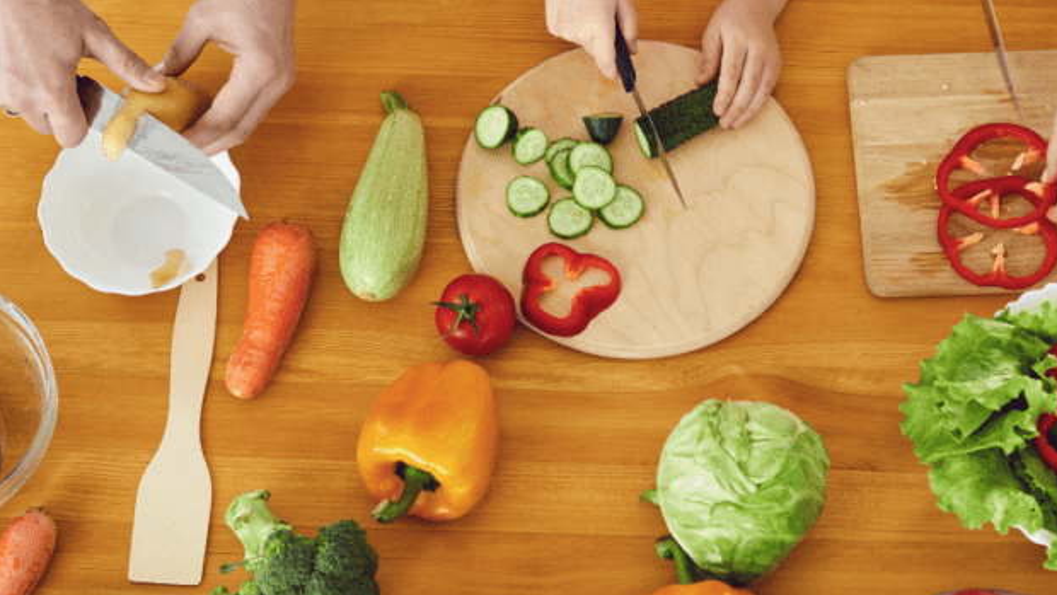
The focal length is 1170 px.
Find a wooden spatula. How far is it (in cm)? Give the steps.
Pixel: (181, 454)
Opposite edges: (164, 583), (215, 258)
Apparent span = sqrt((215 - 164)^2 + (583 - 258)^2) = 329 px
Real span: about 27.6 cm
Depth = focal length * real span / apparent span = 1170 * 27.6 / 329 = 98.2 cm
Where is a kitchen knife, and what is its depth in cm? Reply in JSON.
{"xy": [145, 138], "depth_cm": 96.0}
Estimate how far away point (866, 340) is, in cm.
102.9
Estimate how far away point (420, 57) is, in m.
1.13
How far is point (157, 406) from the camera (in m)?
1.01
